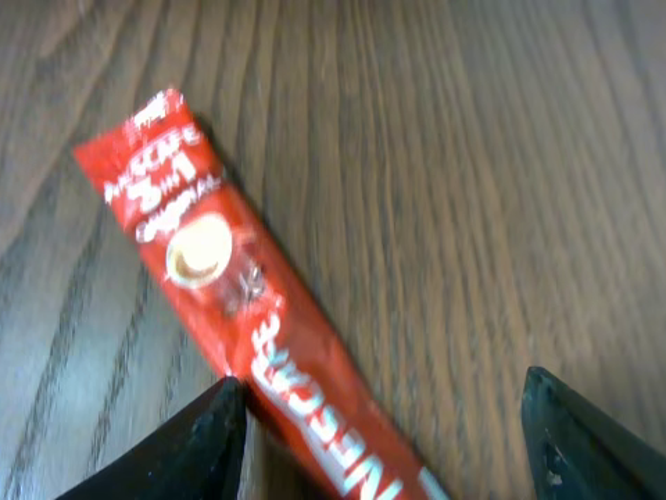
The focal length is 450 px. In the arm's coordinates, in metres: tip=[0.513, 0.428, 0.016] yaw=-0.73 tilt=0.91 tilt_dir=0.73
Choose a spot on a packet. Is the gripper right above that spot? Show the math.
Packet: at (269, 342)
Where the gripper would land: (368, 418)
Offset right in the image ≈ -0.023 m
Offset up in the image ≈ 0.015 m
Image right, in the arm's axes = (cos(yaw), sin(yaw)) = (cos(-0.73), sin(-0.73)) = (0.745, -0.667)
Image up, in the arm's axes = (-sin(yaw), cos(yaw)) = (0.667, 0.745)
Move = offset right × image right + offset up × image up = -0.023 × (0.745, -0.667) + 0.015 × (0.667, 0.745) = (-0.007, 0.027) m
Target = tip + move = (0.513, 0.428) + (-0.007, 0.027) = (0.506, 0.455) m
Length of the move = √((-0.007)² + 0.027²) = 0.028 m
Lined up (within 0.02 m)? 0.028 ≥ 0.02, so no
